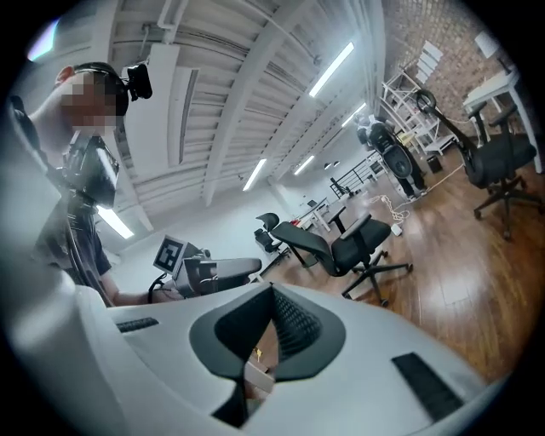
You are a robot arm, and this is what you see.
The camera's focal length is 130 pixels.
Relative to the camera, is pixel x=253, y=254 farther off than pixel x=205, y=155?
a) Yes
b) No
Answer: a) Yes
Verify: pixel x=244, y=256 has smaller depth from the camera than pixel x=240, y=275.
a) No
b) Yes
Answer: a) No
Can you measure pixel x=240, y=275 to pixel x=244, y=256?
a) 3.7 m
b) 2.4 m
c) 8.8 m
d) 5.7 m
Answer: a) 3.7 m
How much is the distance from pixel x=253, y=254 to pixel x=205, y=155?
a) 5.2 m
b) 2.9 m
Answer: b) 2.9 m
